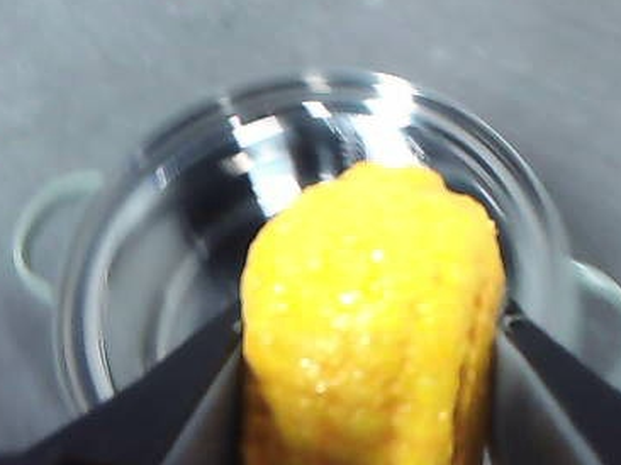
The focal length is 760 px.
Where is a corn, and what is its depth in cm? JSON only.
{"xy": [374, 287], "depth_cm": 10.0}
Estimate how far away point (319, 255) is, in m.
0.105
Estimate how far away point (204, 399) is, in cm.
8.7
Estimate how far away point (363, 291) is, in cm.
10.0
